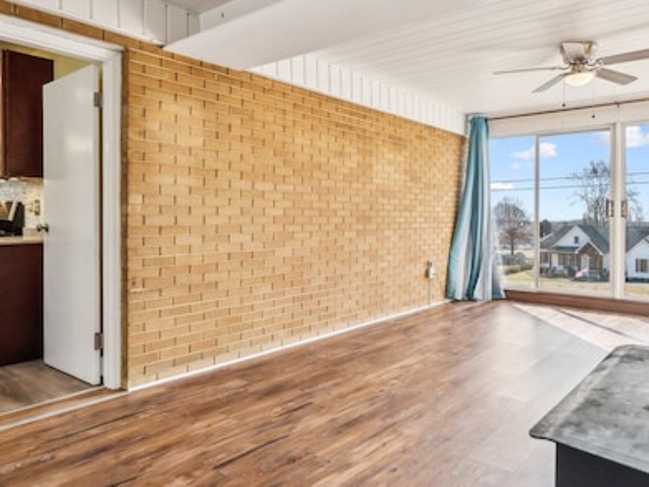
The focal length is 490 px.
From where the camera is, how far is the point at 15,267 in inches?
163

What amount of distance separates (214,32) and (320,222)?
2023 millimetres

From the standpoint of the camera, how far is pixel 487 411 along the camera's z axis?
2863 mm

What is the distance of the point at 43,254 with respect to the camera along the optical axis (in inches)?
164

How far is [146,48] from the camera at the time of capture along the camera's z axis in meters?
3.39

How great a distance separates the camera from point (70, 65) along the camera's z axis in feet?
15.6

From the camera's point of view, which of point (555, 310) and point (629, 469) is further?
point (555, 310)

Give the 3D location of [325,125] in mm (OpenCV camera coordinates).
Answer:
(27, -1116, 4635)

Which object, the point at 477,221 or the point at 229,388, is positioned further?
the point at 477,221

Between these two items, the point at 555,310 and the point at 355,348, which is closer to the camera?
the point at 355,348

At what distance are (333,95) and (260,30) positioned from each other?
1.74 metres

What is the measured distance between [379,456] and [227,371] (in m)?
1.67

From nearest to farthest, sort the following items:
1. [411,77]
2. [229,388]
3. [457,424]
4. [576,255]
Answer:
[457,424]
[229,388]
[411,77]
[576,255]

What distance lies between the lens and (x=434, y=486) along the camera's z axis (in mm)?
2116

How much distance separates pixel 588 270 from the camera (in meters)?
6.04

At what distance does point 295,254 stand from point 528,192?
147 inches

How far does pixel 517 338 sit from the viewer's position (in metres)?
4.52

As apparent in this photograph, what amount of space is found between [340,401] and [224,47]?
2405mm

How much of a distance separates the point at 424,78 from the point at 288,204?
6.65ft

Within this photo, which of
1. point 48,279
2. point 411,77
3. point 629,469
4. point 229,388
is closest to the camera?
point 629,469

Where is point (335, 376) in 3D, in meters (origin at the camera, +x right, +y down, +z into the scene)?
(0.10, 0.95, 3.59)

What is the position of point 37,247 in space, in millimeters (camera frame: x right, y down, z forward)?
(-2240, 24, 4208)

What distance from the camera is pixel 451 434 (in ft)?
8.50
